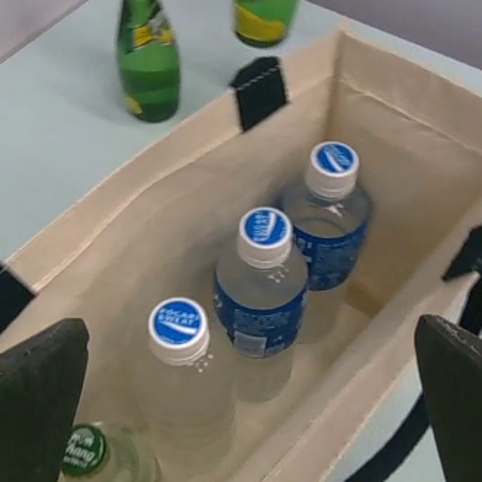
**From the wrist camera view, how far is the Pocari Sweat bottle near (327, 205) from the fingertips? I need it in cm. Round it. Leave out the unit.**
23

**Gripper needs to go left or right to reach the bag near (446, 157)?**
right

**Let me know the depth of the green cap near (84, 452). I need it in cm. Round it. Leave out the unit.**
29

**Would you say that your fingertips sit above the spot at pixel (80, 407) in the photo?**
yes

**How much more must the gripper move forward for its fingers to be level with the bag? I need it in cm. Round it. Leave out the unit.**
19

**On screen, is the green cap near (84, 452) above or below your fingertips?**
below

